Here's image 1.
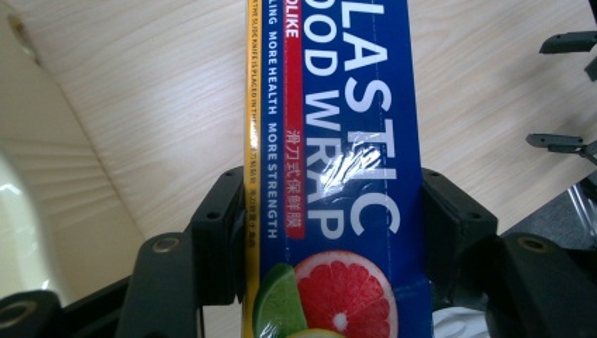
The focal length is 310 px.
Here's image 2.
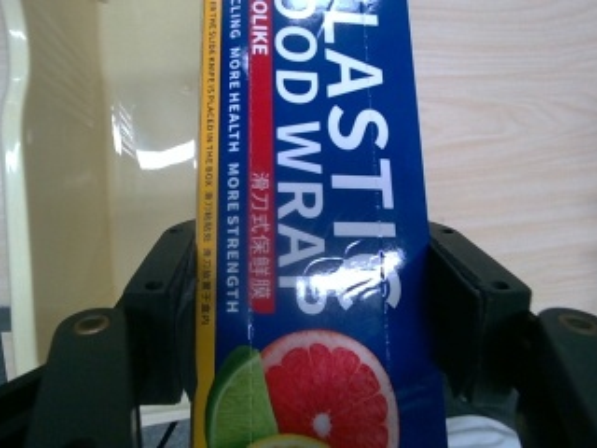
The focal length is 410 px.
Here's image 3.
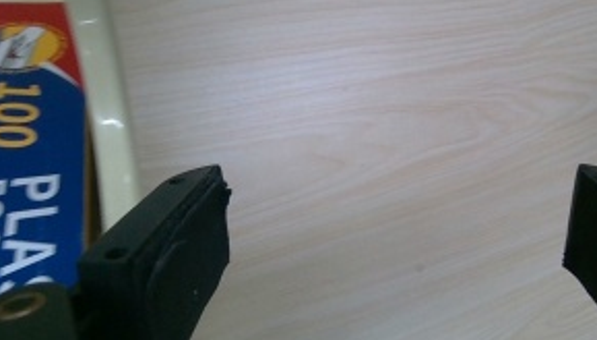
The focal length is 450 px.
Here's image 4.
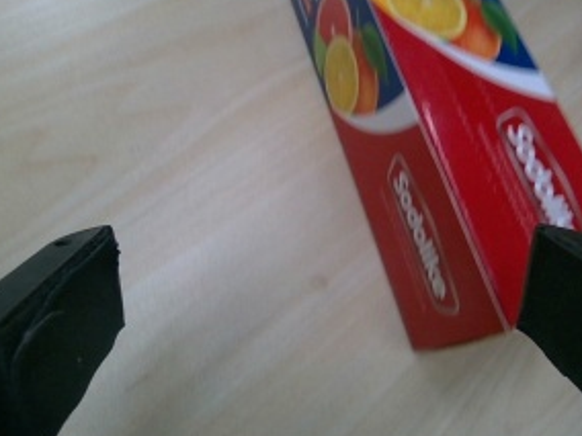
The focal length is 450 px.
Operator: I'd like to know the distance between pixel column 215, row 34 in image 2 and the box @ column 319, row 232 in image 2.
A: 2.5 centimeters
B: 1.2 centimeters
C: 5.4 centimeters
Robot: C
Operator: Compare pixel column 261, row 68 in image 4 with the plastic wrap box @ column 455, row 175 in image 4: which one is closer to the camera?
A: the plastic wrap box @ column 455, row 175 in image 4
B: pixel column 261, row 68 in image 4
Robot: A
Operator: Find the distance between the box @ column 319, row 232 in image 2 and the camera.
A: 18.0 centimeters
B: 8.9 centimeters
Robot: B
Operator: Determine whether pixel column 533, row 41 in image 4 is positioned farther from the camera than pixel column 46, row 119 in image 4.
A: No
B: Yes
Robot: B
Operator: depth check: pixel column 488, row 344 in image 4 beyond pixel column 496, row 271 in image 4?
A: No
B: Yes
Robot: B
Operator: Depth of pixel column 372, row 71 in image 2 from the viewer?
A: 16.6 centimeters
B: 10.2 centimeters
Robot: B
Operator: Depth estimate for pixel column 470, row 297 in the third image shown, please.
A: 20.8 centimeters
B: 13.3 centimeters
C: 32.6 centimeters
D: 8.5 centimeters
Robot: C
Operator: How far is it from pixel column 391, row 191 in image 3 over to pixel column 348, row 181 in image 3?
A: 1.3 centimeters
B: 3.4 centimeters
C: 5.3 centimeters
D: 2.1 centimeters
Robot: B
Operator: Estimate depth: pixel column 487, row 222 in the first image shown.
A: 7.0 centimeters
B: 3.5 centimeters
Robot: A
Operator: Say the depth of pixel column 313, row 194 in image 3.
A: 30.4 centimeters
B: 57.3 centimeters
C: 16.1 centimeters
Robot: A
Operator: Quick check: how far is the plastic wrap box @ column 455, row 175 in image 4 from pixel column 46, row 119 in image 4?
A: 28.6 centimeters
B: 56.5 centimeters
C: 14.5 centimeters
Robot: C
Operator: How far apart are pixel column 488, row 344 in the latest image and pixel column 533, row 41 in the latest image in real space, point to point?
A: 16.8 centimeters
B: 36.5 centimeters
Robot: A
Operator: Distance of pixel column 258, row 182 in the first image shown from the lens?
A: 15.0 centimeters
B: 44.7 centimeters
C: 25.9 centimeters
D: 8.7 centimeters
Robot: D
